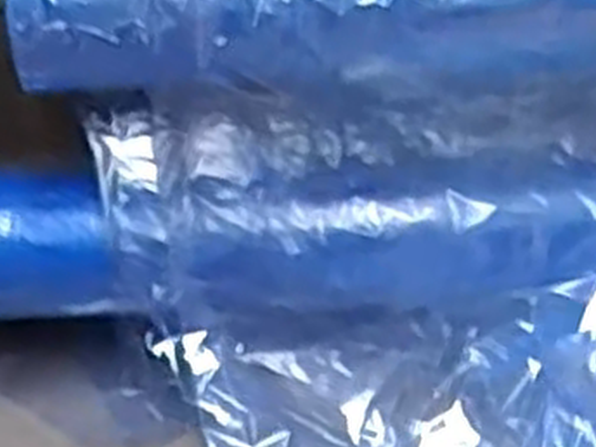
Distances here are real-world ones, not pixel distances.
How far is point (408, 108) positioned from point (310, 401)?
48.5 centimetres

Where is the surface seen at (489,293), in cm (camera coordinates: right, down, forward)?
(29.3, 10.8, 178.8)

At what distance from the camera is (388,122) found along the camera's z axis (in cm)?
178.0

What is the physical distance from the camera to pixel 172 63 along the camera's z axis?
1.597m

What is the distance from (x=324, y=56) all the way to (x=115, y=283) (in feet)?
1.544

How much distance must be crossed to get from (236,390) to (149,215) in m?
0.291

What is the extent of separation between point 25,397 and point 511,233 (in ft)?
2.683

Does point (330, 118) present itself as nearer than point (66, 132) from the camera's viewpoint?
Yes

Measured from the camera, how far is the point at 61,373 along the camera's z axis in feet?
6.402

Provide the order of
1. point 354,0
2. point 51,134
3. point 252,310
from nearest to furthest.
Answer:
point 354,0, point 252,310, point 51,134

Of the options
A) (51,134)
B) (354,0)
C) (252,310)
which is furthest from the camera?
(51,134)

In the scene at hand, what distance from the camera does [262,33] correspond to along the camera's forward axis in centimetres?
161.9

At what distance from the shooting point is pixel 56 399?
6.244ft

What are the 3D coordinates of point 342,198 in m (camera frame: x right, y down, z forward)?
(0.067, -0.038, 1.786)

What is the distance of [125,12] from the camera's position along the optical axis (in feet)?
5.187

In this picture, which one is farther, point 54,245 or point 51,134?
point 51,134

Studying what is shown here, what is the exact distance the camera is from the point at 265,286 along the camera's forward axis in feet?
5.678

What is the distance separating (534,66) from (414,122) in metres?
0.206

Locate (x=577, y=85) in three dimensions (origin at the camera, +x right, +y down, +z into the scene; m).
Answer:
(0.405, -0.199, 1.677)

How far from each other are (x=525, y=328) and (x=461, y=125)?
0.324 meters

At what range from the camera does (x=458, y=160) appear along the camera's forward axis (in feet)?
5.848

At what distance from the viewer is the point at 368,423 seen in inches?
71.22

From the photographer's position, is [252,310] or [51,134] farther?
[51,134]
